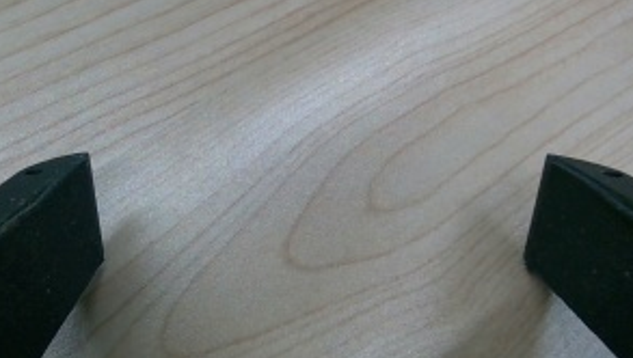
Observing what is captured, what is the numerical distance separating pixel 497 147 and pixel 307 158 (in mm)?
44

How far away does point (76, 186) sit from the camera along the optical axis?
7.5cm

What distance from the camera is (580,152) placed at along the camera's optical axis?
11.3 cm

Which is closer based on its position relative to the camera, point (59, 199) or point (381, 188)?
point (59, 199)

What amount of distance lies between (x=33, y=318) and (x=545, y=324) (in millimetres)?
91

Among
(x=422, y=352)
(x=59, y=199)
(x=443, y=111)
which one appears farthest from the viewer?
(x=443, y=111)

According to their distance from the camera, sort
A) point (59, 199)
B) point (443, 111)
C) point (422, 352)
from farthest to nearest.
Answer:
point (443, 111) → point (422, 352) → point (59, 199)

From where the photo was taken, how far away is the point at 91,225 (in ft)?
0.264

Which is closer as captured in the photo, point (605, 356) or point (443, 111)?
point (605, 356)

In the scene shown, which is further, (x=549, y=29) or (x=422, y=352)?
(x=549, y=29)

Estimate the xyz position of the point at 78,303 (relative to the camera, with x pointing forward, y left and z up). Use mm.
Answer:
(89, 47, -25)

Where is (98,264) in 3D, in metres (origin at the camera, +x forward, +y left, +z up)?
(0.089, 0.043, -0.017)

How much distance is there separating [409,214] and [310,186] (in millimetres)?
22

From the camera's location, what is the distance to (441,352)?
0.300 feet

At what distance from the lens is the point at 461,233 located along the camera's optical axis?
0.102 m

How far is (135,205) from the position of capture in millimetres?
98

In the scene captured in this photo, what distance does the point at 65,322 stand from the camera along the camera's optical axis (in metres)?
0.087

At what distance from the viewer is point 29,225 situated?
6.3 centimetres

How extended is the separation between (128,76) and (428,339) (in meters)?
0.090

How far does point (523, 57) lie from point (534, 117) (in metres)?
0.018

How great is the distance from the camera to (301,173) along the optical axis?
0.104m

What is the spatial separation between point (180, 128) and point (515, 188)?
0.251ft

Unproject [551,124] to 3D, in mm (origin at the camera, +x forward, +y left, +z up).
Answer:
(115, -55, 13)
